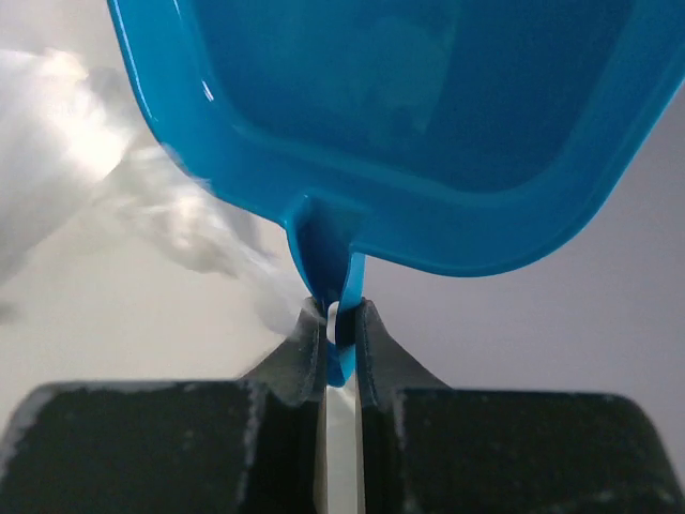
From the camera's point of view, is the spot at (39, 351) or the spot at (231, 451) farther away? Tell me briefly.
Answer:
The spot at (39, 351) is farther.
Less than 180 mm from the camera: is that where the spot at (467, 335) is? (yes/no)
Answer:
no
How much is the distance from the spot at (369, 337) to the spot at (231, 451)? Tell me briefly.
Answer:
About 72 mm apart.
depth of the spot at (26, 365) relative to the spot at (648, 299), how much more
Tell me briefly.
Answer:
I'd say 98 mm.
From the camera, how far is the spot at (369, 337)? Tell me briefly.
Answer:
I'd say 104 mm.
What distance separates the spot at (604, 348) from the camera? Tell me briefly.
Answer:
About 278 mm.
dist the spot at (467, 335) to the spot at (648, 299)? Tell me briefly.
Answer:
Roughly 121 mm.
